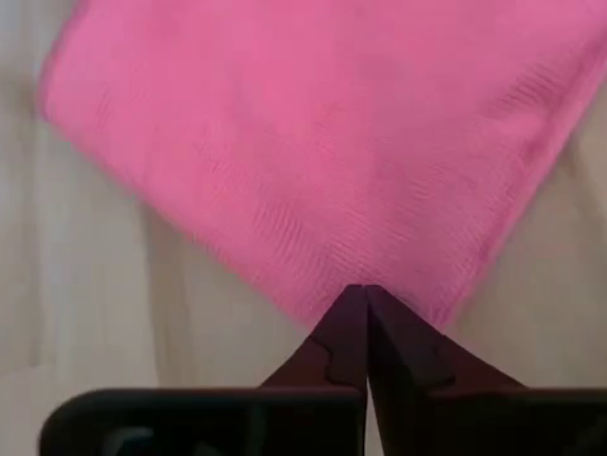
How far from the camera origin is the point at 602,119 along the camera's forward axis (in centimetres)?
10.9

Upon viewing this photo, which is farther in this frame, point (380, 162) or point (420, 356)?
point (380, 162)

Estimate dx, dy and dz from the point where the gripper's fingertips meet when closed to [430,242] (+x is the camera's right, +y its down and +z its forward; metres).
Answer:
(0.018, -0.015, 0.006)

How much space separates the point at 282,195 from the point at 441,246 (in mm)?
51

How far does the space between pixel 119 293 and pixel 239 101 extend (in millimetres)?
78

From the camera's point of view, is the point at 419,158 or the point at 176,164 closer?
the point at 419,158

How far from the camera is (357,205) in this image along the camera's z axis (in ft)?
0.400

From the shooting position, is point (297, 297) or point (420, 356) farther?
point (297, 297)

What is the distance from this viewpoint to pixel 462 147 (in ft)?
0.376

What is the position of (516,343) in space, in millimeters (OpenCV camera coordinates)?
(57, 31, 105)

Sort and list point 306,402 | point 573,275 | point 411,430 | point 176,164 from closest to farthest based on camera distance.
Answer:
point 306,402 < point 411,430 < point 573,275 < point 176,164

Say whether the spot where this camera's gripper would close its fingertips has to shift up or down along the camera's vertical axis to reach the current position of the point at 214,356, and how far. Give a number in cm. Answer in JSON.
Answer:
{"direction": "down", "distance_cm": 2.2}

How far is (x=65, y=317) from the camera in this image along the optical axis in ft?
0.500

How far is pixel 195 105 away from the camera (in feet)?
0.470

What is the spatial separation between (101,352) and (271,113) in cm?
10.0

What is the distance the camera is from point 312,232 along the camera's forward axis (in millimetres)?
125

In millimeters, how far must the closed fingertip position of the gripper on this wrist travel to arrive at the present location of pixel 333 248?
21

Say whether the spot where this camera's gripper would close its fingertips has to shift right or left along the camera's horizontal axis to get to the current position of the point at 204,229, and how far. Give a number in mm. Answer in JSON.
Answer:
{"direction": "left", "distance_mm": 50}

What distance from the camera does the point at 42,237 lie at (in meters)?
0.163

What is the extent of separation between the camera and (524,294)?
0.350ft

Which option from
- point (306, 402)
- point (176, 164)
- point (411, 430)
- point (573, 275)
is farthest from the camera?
point (176, 164)

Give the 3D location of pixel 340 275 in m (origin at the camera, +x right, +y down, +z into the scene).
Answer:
(0.011, 0.014, 0.120)

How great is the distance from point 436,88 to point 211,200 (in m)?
0.079

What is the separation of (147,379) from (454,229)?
4.27 inches

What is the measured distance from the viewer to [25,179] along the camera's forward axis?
0.172 metres

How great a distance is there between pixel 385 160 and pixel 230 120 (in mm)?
54

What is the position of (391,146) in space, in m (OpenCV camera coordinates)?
(0.026, -0.024, 0.121)
